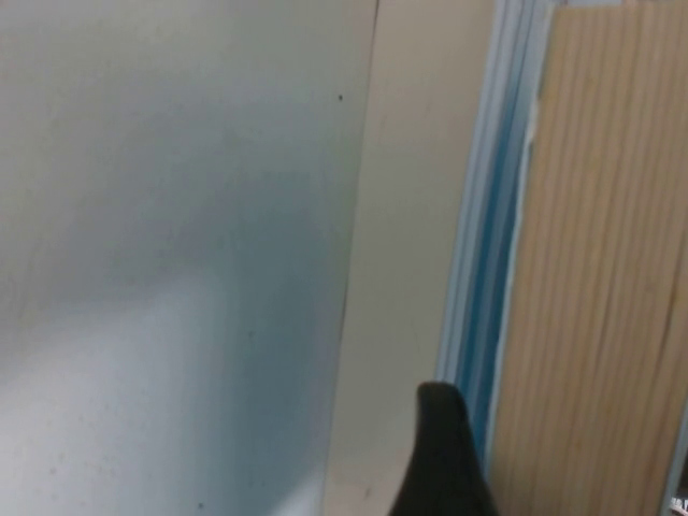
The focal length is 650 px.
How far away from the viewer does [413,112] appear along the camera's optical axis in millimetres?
188

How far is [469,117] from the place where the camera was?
180mm

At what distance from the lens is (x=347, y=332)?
20.8cm

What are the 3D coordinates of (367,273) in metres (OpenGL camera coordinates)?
(0.008, 0.000, -0.201)

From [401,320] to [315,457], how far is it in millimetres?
54

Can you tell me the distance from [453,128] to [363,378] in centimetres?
8.1

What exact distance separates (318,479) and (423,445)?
5.26 inches

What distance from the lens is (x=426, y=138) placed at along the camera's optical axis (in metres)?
0.187

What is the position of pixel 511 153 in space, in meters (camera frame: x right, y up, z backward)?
(0.046, 0.032, -0.178)

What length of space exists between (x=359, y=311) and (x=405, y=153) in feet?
0.167

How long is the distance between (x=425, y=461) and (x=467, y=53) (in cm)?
12.7

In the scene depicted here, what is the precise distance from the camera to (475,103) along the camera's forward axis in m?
0.178

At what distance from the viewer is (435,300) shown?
7.48 inches

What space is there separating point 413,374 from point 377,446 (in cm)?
2.7

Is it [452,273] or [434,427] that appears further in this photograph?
[452,273]

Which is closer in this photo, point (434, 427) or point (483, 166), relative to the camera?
point (434, 427)

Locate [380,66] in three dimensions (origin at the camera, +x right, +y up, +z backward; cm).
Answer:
(1.2, 6.0, -19.2)

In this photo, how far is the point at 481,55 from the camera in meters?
0.176

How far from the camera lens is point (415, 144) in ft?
0.618

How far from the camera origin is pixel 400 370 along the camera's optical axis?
197 mm
